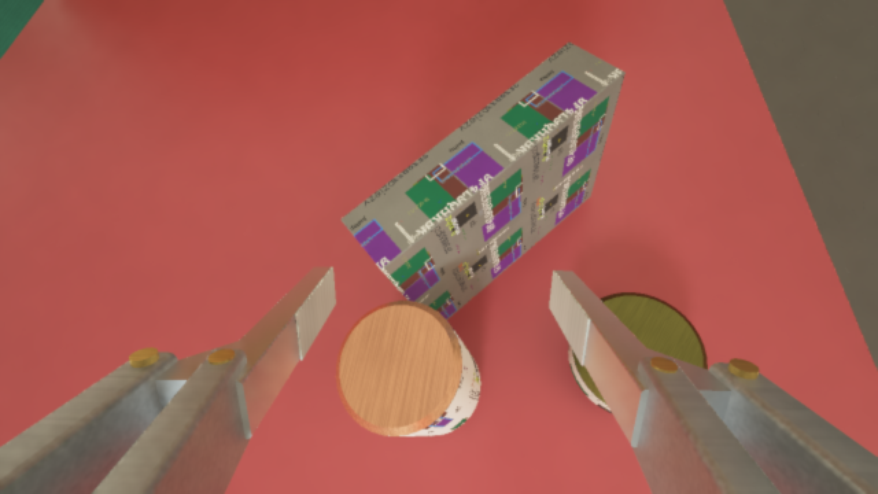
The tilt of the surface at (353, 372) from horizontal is 0 degrees.
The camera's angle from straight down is 28 degrees.
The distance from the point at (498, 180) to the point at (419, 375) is 12 centimetres.
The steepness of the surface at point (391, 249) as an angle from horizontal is 1 degree.
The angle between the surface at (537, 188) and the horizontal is 90 degrees.
